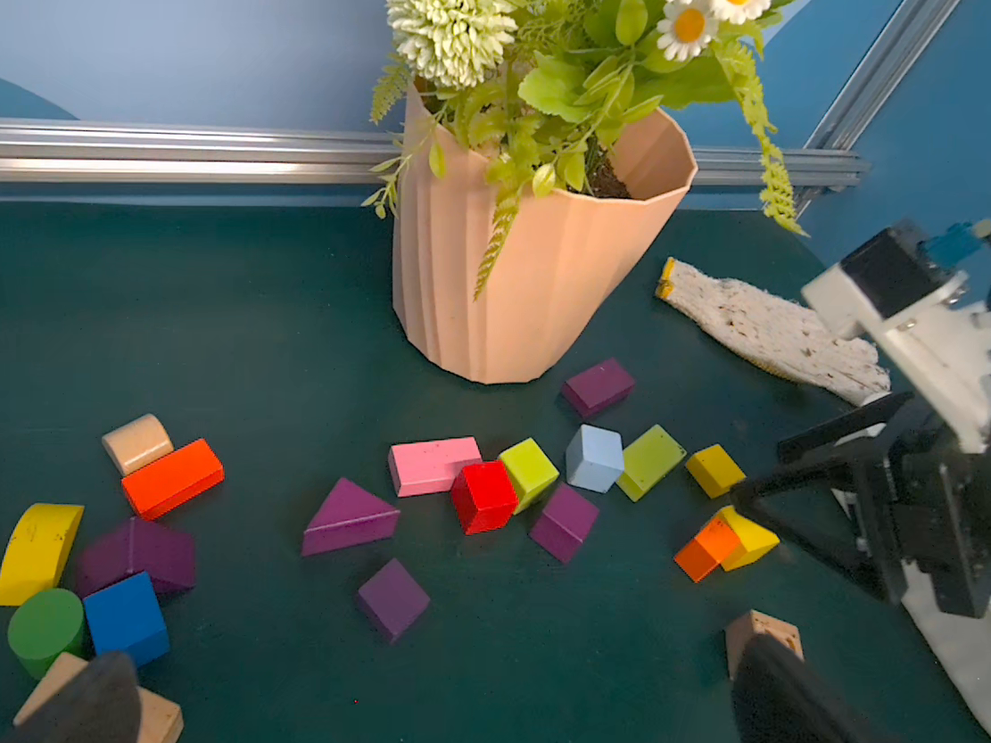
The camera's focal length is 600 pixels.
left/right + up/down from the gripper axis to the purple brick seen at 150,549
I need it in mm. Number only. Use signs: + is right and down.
-143, +148

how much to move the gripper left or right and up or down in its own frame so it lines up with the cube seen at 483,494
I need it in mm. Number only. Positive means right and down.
+31, +165

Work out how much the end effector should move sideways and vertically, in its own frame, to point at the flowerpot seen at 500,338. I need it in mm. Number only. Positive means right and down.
+48, +115

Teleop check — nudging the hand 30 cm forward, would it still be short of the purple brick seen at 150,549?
nope

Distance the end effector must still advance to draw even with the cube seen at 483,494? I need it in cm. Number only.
21.5

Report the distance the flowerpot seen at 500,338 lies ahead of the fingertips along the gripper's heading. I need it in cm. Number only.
30.4

